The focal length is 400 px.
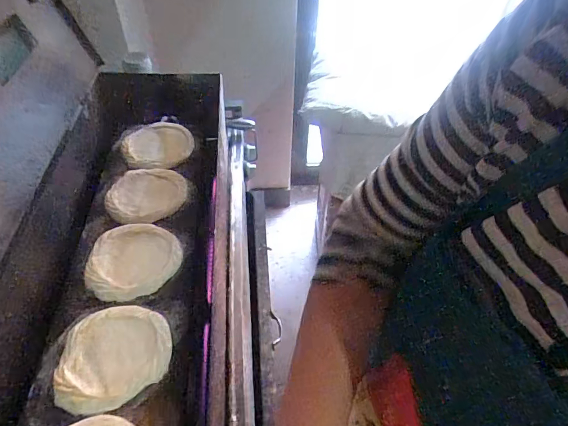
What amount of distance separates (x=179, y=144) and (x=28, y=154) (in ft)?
0.947

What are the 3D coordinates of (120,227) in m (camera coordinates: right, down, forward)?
(-0.275, 0.025, 0.676)

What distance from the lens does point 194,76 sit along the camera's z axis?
37.47 inches

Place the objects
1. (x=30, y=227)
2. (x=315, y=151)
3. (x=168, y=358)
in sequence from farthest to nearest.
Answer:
(x=315, y=151) → (x=30, y=227) → (x=168, y=358)

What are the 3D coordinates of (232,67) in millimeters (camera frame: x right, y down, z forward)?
(-207, -590, 1611)

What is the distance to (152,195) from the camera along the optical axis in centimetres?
74.1

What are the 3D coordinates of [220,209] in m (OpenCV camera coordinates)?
(-0.136, -0.007, 0.853)

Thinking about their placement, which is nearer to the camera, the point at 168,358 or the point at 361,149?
the point at 168,358

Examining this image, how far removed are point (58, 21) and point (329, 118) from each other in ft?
2.034

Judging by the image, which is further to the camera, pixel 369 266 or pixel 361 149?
pixel 361 149

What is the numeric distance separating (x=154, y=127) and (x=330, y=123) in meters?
0.432

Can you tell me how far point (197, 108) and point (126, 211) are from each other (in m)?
0.436

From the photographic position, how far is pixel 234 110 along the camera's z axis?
46.90 inches

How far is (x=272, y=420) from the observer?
70.5cm

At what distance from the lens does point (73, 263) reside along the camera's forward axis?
639 millimetres

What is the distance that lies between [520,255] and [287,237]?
5.363 feet

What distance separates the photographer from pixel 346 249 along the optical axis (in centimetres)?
35.9

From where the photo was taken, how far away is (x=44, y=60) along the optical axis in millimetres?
725

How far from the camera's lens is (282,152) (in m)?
1.811

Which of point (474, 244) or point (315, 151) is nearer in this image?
point (474, 244)

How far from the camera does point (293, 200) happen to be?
6.663 ft

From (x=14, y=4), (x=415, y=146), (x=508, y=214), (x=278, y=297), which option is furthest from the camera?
(x=278, y=297)

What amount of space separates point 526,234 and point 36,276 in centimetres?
61.1
